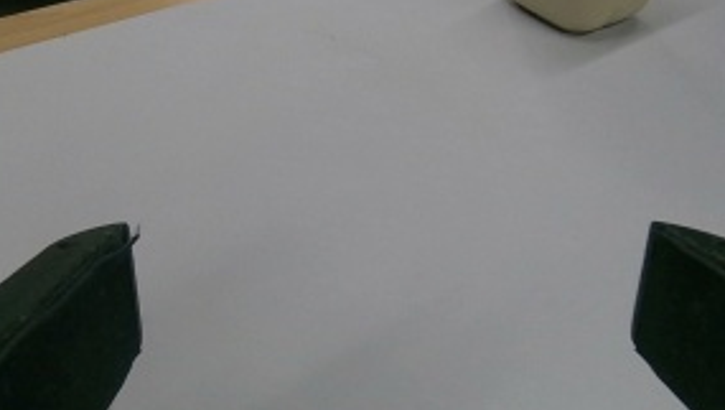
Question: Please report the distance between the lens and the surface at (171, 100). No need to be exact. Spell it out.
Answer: Three hundred sixteen millimetres.

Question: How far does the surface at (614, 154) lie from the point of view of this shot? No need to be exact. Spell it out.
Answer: Three hundred millimetres.

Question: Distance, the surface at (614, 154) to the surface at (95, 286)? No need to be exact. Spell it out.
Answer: Two hundred eighty-four millimetres.

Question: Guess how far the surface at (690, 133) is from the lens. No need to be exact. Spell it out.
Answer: Three hundred seventeen millimetres.

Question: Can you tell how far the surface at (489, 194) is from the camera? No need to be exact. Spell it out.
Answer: Two hundred seventy-four millimetres.

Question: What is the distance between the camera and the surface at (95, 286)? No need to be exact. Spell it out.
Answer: Seventy-seven millimetres.

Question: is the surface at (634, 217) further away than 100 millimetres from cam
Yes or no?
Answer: Yes.

